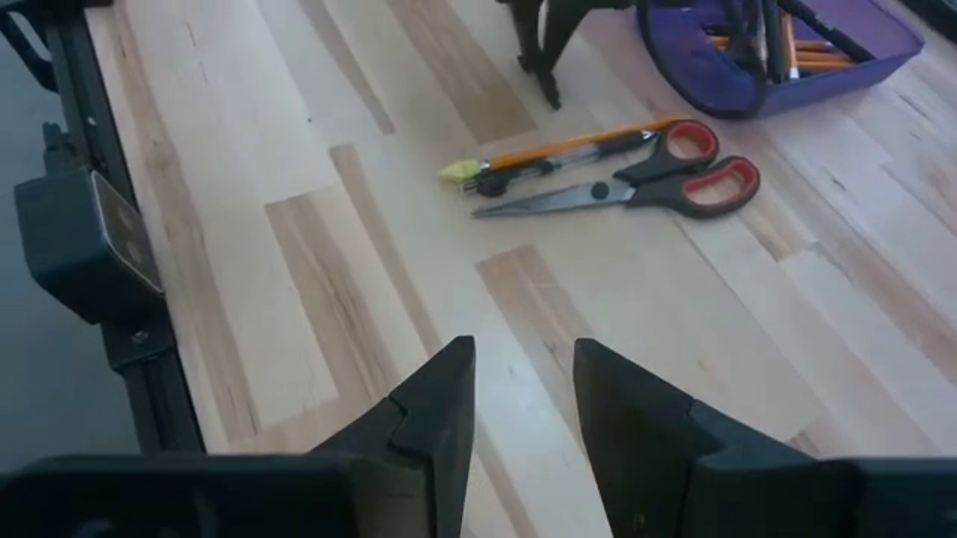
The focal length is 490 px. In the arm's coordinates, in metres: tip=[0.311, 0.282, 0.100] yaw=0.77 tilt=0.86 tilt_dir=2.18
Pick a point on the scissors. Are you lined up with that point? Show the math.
Scissors: at (660, 181)
Going straight down, the gripper lands at: (457, 438)
Offset right in the image ≈ 0.124 m
Offset up in the image ≈ 0.157 m
Image right, in the arm's axes = (cos(yaw), sin(yaw)) = (cos(0.77), sin(0.77)) = (0.718, 0.696)
Image up, in the arm's axes = (-sin(yaw), cos(yaw)) = (-0.696, 0.718)
Move = offset right × image right + offset up × image up = 0.124 × (0.718, 0.696) + 0.157 × (-0.696, 0.718) = (-0.020, 0.199) m
Goal = tip + move = (0.311, 0.282) + (-0.020, 0.199) = (0.291, 0.481) m
Length of the move = √((-0.020)² + 0.199²) = 0.200 m
Lined up (within 0.02 m)? 0.200 ≥ 0.02, so no
